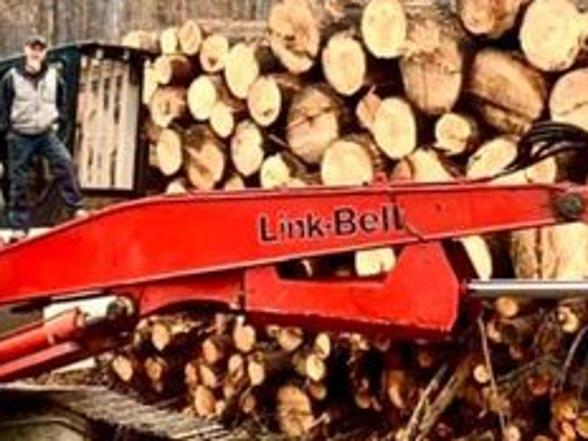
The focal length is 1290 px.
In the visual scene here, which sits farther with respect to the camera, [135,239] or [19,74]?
[19,74]

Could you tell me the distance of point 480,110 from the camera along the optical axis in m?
7.51

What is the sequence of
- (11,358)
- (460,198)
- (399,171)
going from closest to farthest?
(460,198) < (11,358) < (399,171)

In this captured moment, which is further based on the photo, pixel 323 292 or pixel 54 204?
pixel 54 204

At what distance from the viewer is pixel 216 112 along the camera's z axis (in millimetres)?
9098

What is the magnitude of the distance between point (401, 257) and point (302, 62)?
354 cm

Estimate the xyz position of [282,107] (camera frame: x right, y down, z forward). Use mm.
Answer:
(-74, -741, 8488)

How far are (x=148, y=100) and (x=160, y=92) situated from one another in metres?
0.16

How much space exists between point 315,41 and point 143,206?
2.91m

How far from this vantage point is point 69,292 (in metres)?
5.86

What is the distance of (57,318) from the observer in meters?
6.07

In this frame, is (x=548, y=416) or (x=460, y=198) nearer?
(x=460, y=198)

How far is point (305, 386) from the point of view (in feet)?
27.8

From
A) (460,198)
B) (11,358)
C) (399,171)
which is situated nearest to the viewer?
(460,198)

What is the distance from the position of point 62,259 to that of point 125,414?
4.66ft

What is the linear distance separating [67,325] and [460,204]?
205cm

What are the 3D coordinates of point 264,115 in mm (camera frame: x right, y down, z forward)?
(-192, -698, 8589)

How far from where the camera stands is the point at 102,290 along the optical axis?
228 inches

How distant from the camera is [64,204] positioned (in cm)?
889

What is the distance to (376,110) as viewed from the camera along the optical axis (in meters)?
7.94

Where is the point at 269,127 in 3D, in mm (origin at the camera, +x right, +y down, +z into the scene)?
(-159, -618, 8637)

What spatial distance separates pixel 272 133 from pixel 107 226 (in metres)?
3.04

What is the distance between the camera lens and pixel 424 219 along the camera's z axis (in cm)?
501
